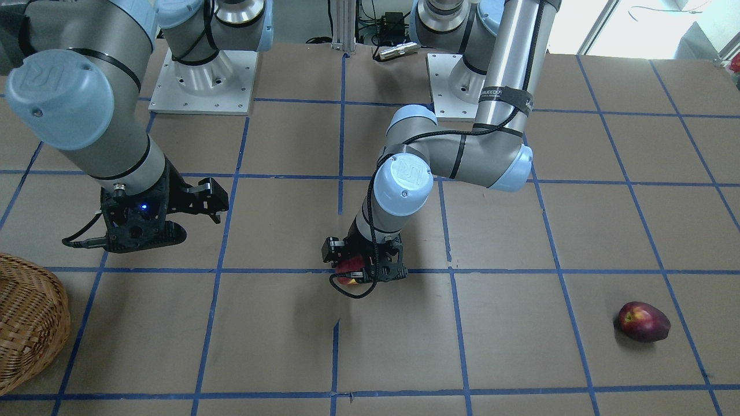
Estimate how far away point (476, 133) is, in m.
0.592
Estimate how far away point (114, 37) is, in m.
0.394
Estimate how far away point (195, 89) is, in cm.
104.8
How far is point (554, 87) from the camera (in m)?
1.157
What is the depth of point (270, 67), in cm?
115.0
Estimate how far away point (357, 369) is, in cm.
75.7
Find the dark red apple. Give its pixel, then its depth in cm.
(644, 322), 76.1 cm
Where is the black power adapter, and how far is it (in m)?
(392, 22), 2.233 m
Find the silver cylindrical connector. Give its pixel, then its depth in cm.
(405, 48), 118.1 cm
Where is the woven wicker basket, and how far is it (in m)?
(35, 316), 0.760 m
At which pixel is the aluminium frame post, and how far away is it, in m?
(343, 11), 1.086 m
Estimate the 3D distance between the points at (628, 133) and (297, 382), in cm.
103.8
